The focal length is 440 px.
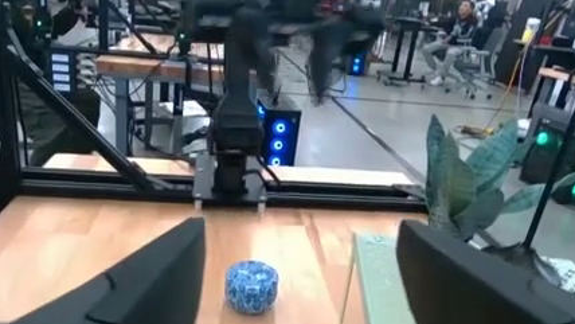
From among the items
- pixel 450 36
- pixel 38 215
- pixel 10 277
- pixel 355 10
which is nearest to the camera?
pixel 355 10

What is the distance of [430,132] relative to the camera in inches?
22.59

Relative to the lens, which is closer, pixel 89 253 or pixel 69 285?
pixel 69 285

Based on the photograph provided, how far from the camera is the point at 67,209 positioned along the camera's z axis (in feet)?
2.181

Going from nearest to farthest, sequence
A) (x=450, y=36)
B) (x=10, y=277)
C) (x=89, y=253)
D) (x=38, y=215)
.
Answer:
(x=10, y=277)
(x=89, y=253)
(x=38, y=215)
(x=450, y=36)

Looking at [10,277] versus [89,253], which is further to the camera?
[89,253]

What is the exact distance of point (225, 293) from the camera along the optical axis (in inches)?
20.97

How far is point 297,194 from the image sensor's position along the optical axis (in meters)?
0.794

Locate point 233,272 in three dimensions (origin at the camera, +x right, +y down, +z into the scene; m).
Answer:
(-0.065, 0.130, 0.512)

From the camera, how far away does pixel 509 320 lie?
2.62 inches

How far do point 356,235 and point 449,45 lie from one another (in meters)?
5.348

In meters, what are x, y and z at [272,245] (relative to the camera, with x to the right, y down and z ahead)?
(-0.024, 0.124, 0.648)

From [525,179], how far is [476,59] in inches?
84.40

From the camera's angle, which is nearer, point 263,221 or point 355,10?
point 355,10

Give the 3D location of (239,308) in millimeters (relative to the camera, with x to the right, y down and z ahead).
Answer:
(-55, 169, 500)

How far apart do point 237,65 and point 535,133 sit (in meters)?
3.467

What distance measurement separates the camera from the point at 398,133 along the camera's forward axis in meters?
4.245

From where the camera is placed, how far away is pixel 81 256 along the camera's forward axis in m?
0.561

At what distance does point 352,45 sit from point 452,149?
16.5 centimetres

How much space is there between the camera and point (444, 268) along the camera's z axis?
0.276ft

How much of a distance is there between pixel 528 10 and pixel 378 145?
247.6 cm

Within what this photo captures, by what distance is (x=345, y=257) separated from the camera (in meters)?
0.643
